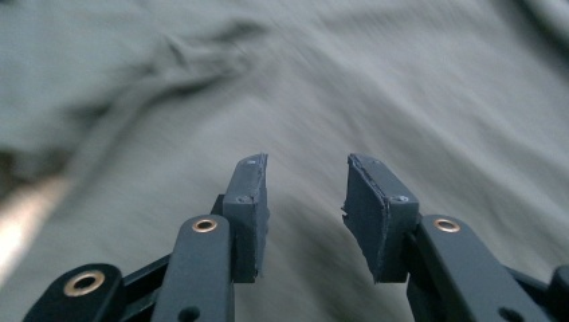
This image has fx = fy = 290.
**How much distance separates the camera from the spot near <336, 81> (millimetres)? Digits only.**
184

**distance from camera to point <396, 137> (millimetres)? Digits only.**
162

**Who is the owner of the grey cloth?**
The photo does not show who owns the cloth, so this cannot be determined.

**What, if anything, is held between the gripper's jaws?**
Nothing

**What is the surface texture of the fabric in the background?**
Wrinkled and creased

